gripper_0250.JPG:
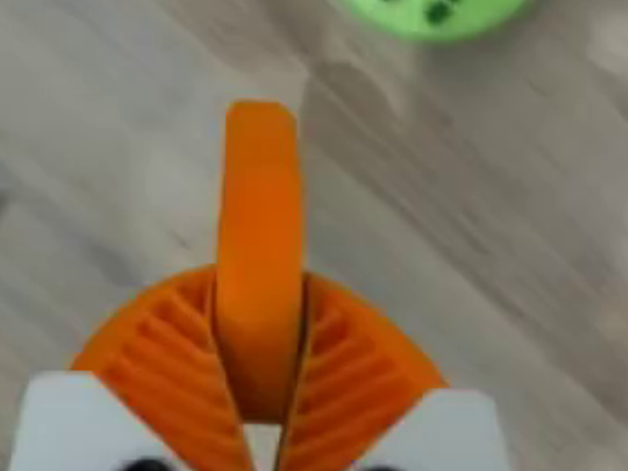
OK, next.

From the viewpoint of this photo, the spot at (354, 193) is 36 cm away.
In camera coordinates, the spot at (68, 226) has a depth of 37 cm.
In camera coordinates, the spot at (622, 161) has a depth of 35 cm.
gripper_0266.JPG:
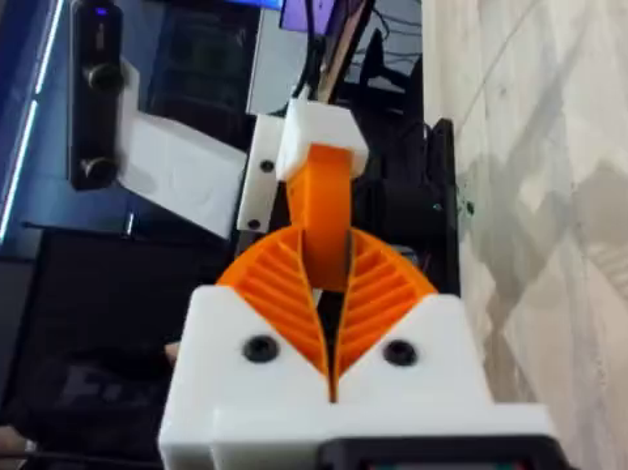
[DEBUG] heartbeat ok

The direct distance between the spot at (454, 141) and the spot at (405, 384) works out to 38 cm.
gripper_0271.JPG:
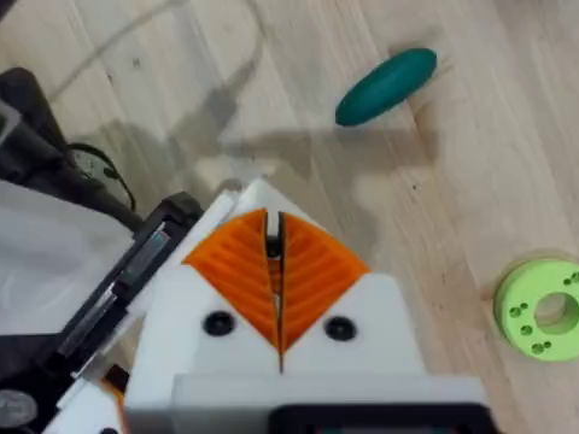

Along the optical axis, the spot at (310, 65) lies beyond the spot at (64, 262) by 20 cm.
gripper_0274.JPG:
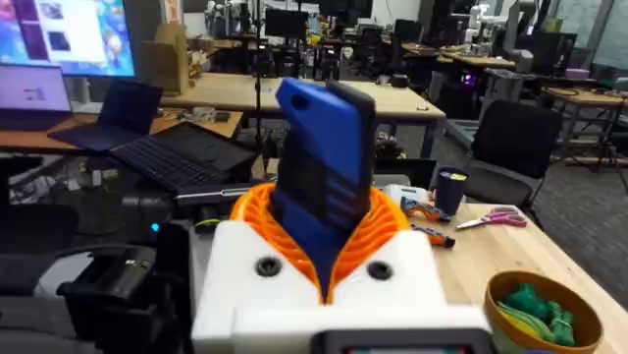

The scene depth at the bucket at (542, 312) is 50 cm.
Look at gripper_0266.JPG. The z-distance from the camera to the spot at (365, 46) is 206 cm.
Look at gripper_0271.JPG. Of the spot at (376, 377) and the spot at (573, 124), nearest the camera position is the spot at (376, 377).
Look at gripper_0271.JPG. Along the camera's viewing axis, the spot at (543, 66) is 37 cm out.
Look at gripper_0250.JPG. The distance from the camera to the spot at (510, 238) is 36 cm.
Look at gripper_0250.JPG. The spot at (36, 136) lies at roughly 36 cm from the camera.
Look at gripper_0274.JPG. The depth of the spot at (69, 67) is 177 cm.
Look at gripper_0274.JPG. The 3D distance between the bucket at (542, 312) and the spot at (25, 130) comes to 183 cm.
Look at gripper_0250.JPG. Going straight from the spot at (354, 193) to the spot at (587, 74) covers 10 cm.
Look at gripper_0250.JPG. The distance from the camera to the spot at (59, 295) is 38 cm.
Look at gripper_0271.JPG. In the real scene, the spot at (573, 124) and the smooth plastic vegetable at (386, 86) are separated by 17 cm, point to point.
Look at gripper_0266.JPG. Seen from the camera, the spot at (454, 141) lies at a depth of 47 cm.
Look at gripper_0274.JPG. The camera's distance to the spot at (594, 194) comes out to 279 cm.
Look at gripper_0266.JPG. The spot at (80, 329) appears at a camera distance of 163 cm.
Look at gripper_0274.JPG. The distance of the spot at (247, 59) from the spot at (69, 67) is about 237 cm.
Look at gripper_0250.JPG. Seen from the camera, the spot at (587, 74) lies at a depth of 34 cm.
